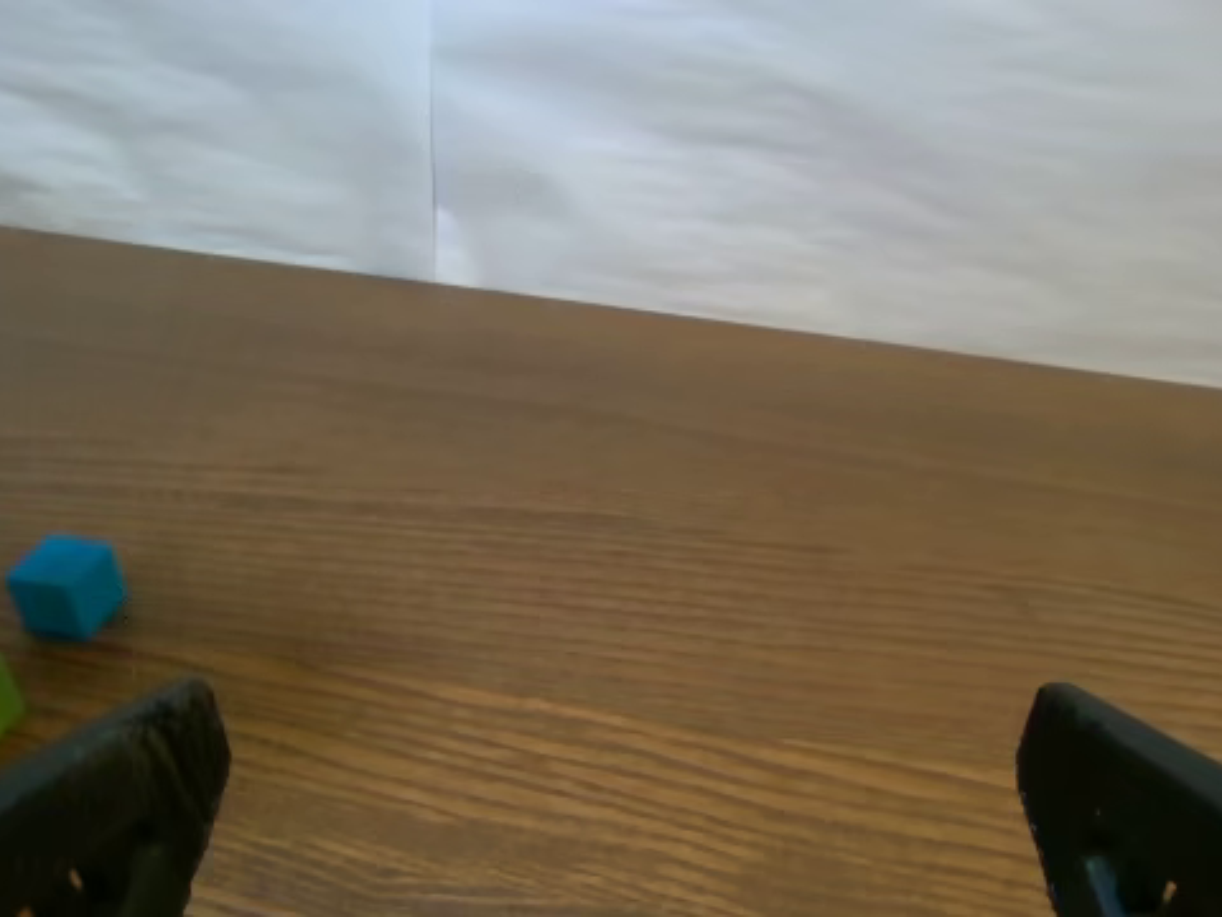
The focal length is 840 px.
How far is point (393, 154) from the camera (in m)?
0.599
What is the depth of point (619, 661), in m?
0.334
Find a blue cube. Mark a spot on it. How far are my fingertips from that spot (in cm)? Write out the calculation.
Where the fingertips would meet: pixel (620, 724), depth: about 9.9 cm
Blue cube: pixel (64, 582), depth: about 31.2 cm
Ahead = object depth - fingertip depth = 31.2 - 9.9 = 21.3 cm
Right of the fingertips: about -20.9 cm
Down from the fingertips: about 1.3 cm
Total distance = sqrt(ahead^2 + right^2 + down^2) = sqrt(21.3^2 + (-20.9)^2 + 1.3^2) = 29.9 cm
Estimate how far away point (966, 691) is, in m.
0.335
